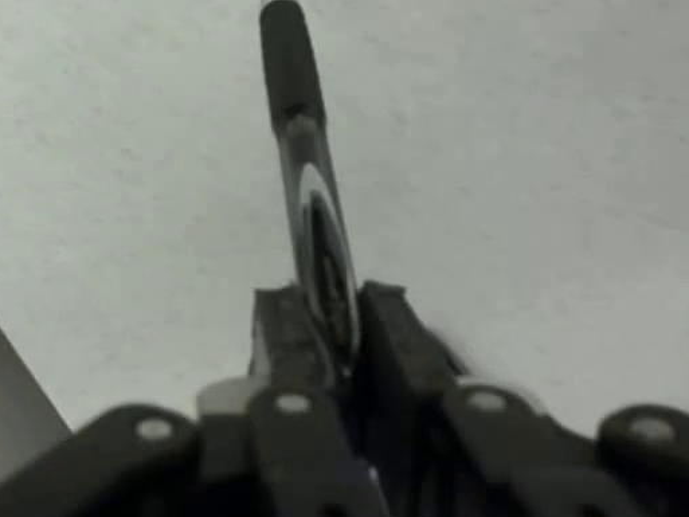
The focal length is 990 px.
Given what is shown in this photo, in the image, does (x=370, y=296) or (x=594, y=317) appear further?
(x=594, y=317)

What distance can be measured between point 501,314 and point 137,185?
17.3 centimetres

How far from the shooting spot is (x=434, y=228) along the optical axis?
1.411ft

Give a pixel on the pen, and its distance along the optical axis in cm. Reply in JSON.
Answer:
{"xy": [309, 149], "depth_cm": 17.5}

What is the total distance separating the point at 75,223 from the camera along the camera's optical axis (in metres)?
0.42

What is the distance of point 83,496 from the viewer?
10.5 centimetres

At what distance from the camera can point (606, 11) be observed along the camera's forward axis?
0.37 m

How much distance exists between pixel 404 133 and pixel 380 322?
0.812 ft

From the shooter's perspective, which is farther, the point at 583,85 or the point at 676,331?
the point at 676,331

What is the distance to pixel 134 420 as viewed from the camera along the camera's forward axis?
118 millimetres

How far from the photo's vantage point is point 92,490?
0.347ft

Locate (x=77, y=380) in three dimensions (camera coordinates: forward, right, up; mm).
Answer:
(485, -134, -62)

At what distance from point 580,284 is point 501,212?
53 mm

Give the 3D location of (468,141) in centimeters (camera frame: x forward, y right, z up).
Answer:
(40.3, 4.7, 4.6)

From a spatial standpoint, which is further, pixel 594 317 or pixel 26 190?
pixel 594 317

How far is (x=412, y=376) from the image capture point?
143 mm

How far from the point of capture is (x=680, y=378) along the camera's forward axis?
1.611 feet

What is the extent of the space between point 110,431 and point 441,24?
0.28 metres
